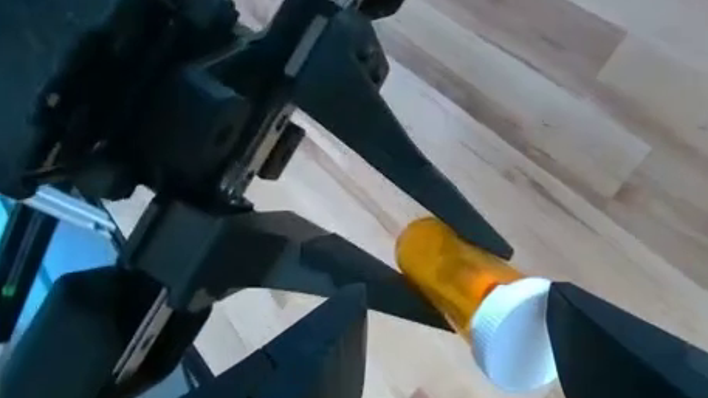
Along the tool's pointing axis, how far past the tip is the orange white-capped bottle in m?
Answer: 0.007
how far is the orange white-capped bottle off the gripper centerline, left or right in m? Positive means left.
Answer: -0.007
